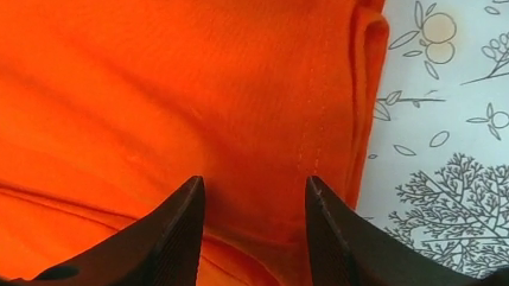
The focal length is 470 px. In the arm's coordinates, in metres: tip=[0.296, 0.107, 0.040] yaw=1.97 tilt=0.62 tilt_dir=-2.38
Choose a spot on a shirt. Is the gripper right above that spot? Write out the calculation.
Shirt: pixel (91, 38)
Where the gripper would land: (270, 159)
Offset right in the image ≈ -0.072 m
Offset up in the image ≈ 0.042 m
Image right, in the arm's axes = (cos(yaw), sin(yaw)) = (cos(1.97), sin(1.97)) = (-0.389, 0.921)
Image up, in the arm's axes = (-sin(yaw), cos(yaw)) = (-0.921, -0.389)
Move = offset right × image right + offset up × image up = -0.072 × (-0.389, 0.921) + 0.042 × (-0.921, -0.389) = (-0.011, -0.083) m
New position = tip + move = (0.296, 0.107) + (-0.011, -0.083) = (0.285, 0.024) m
Length of the move = √((-0.011)² + (-0.083)²) = 0.084 m
Lined up (within 0.02 m)? 0.084 ≥ 0.02, so no
